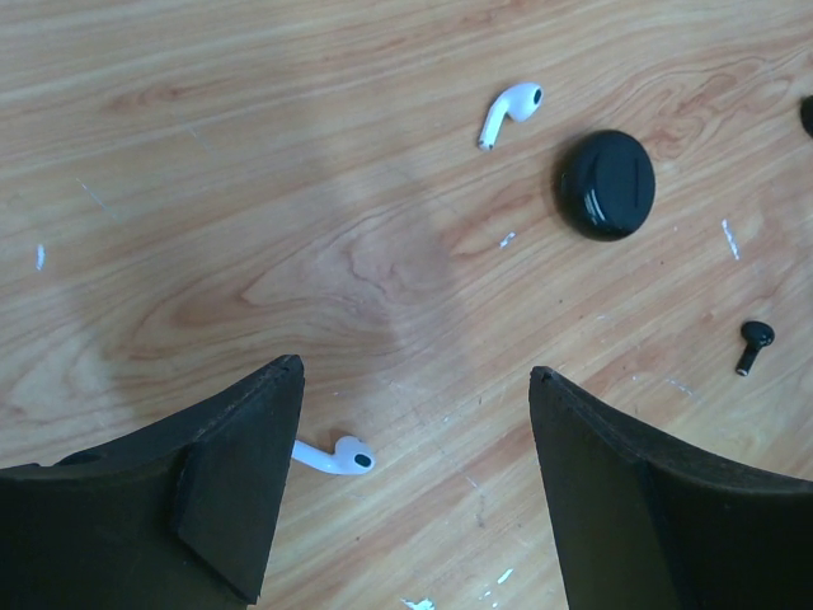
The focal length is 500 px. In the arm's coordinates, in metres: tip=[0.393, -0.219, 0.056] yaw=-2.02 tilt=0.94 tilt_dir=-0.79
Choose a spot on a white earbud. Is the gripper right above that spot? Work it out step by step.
White earbud: pixel (521, 101)
Spot straight below the gripper: (364, 356)
Gap right in the picture ≈ 0.059 m
Gap up in the picture ≈ 0.104 m
Picture right, in the arm's axes = (cos(yaw), sin(yaw)) = (cos(-2.02), sin(-2.02)) = (-0.434, -0.901)
Picture up, in the arm's axes = (-sin(yaw), cos(yaw)) = (0.901, -0.434)
Move = gap right × picture right + gap up × picture up = 0.059 × (-0.434, -0.901) + 0.104 × (0.901, -0.434) = (0.068, -0.098) m
Target = tip + move = (0.393, -0.219) + (0.068, -0.098) = (0.461, -0.317) m
Distance to move = √(0.068² + (-0.098)²) = 0.119 m
Lined up (within 0.02 m)? 0.119 ≥ 0.02, so no
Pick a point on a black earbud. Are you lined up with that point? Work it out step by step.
Black earbud: pixel (757, 333)
Spot straight below the gripper: (364, 356)
Gap right in the picture ≈ 0.239 m
Gap up in the picture ≈ 0.009 m
Picture right, in the arm's axes = (cos(yaw), sin(yaw)) = (cos(-2.02), sin(-2.02)) = (-0.434, -0.901)
Picture up, in the arm's axes = (-sin(yaw), cos(yaw)) = (0.901, -0.434)
Move = gap right × picture right + gap up × picture up = 0.239 × (-0.434, -0.901) + 0.009 × (0.901, -0.434) = (-0.096, -0.219) m
Target = tip + move = (0.393, -0.219) + (-0.096, -0.219) = (0.297, -0.438) m
Distance to move = √((-0.096)² + (-0.219)²) = 0.239 m
Lined up (within 0.02 m)? 0.239 ≥ 0.02, so no
